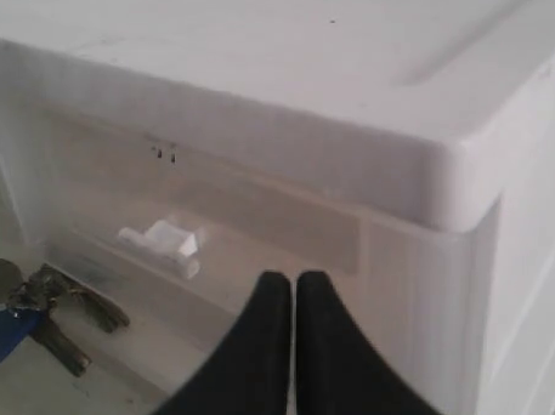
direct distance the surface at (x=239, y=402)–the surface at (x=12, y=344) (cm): 33.1
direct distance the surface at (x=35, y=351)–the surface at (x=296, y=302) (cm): 31.0
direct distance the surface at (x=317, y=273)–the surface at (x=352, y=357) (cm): 3.2
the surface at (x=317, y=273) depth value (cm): 11.7
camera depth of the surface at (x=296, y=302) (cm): 10.4
